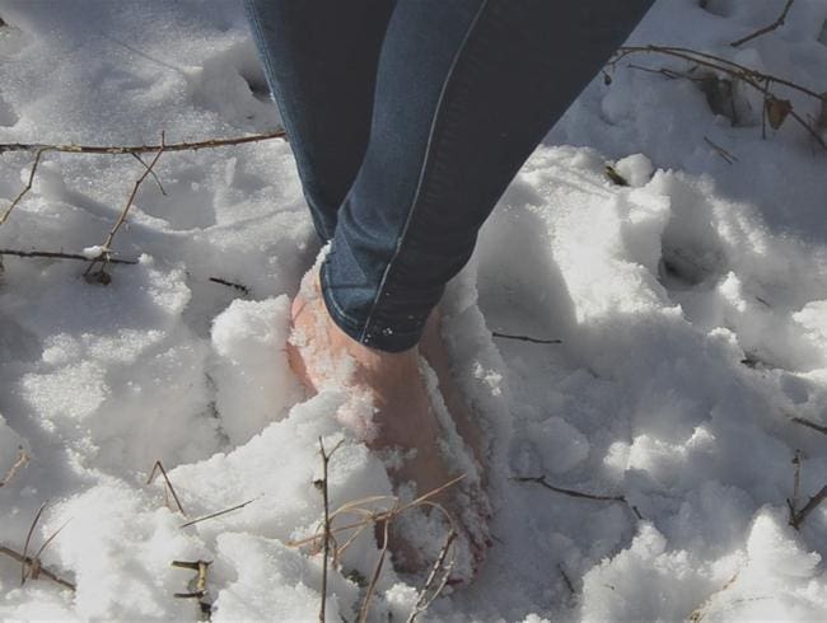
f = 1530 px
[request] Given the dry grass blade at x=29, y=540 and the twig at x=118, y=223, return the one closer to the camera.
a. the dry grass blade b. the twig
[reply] a.
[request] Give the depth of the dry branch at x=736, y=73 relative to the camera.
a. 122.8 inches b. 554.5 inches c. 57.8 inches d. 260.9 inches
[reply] c.
